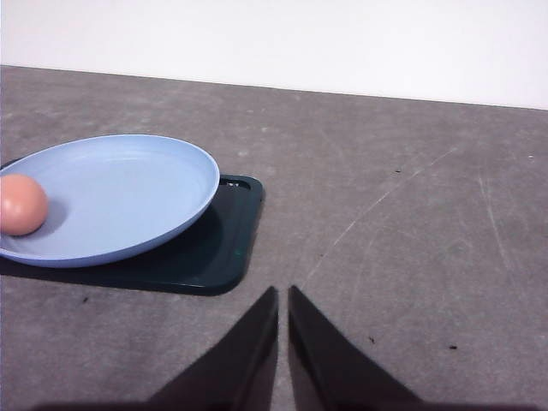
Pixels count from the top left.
the spot at pixel (92, 285) vs the spot at pixel (184, 238) closest: The spot at pixel (92, 285).
farther object (the spot at pixel (193, 69) | the spot at pixel (253, 212)): The spot at pixel (193, 69).
est. distance the spot at pixel (184, 238) to the spot at pixel (187, 332): 0.093 m.
the spot at pixel (187, 332) depth: 0.251 m.
line length the spot at pixel (328, 256) to the spot at pixel (92, 285): 0.181 m.
the spot at pixel (328, 256) depth from viewpoint: 0.322 m.
Euclidean distance the spot at pixel (253, 212) to the spot at pixel (288, 195): 0.056 m.
depth to the spot at pixel (288, 195): 0.398 m.
